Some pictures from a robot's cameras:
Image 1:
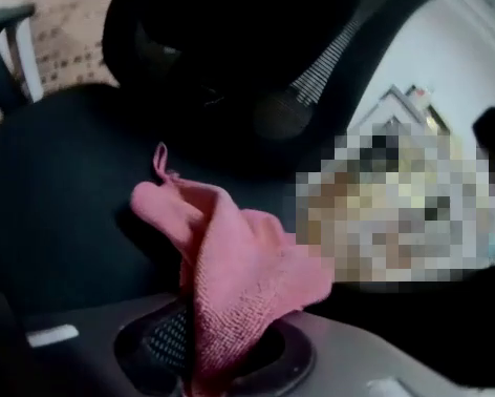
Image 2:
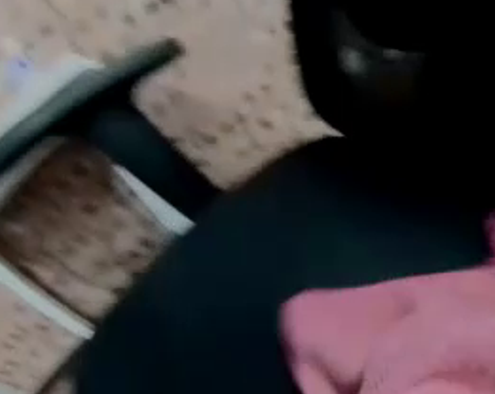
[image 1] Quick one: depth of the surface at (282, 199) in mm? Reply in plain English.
Approximately 208 mm.
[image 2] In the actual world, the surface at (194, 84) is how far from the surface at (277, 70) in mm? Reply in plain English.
I'd say 314 mm.
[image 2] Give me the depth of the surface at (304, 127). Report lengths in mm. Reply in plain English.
Approximately 1252 mm.
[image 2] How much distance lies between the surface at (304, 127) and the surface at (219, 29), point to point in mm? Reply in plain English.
I'd say 507 mm.
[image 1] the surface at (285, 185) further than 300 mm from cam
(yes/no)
no
